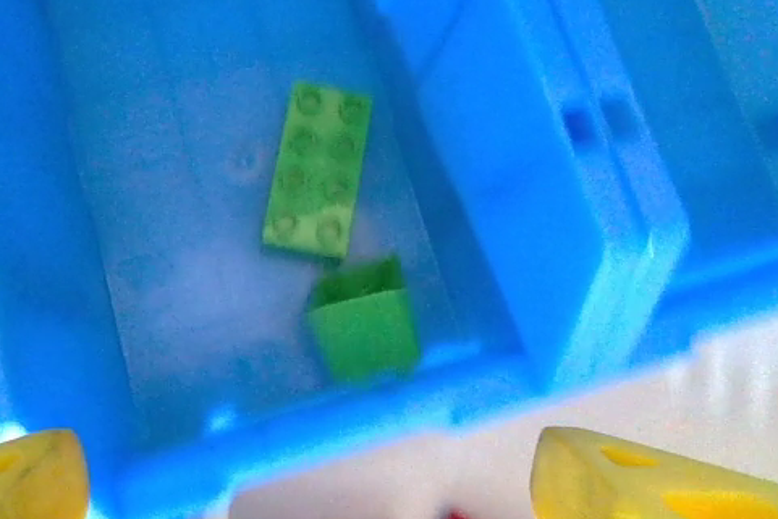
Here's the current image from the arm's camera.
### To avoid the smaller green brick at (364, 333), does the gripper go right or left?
left

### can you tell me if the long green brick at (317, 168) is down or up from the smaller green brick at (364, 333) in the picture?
up

